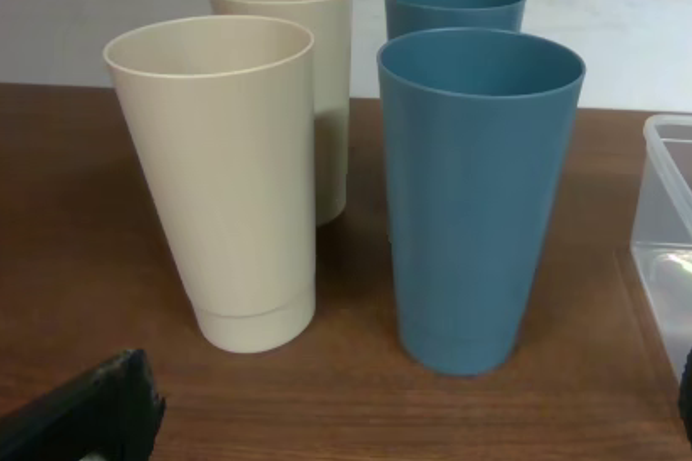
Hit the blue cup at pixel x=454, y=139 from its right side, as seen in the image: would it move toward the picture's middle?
Yes
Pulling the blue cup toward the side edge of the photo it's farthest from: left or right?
Left
